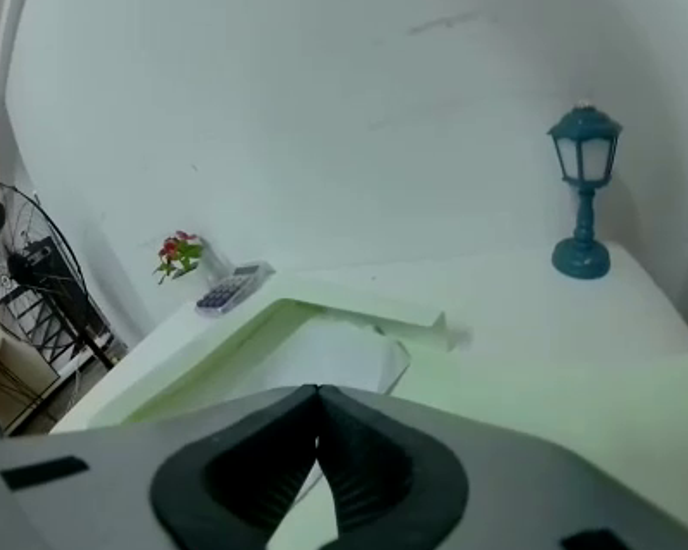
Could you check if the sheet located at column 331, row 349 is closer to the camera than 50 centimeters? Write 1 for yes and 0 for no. 1
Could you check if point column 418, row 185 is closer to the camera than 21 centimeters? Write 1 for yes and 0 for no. 0
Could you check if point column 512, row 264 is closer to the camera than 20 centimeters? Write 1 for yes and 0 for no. 0
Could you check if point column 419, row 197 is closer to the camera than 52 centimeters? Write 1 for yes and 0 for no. 1
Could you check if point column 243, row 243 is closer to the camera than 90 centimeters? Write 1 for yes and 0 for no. 1
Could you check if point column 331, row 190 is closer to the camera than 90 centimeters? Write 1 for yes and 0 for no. 1
